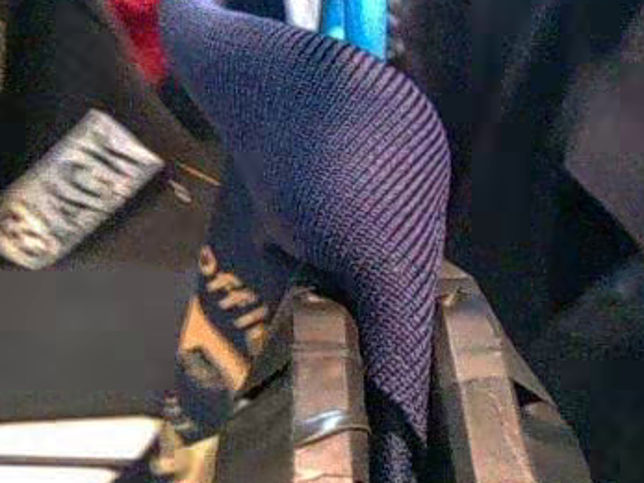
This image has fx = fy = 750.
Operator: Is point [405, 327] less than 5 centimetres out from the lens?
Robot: Nope
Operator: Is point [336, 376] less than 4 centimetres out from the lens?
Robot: Nope
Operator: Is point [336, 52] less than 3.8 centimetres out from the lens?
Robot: Nope
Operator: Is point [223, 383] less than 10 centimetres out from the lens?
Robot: Nope
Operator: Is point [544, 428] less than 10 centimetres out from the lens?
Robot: Yep
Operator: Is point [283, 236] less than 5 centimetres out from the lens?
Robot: Nope
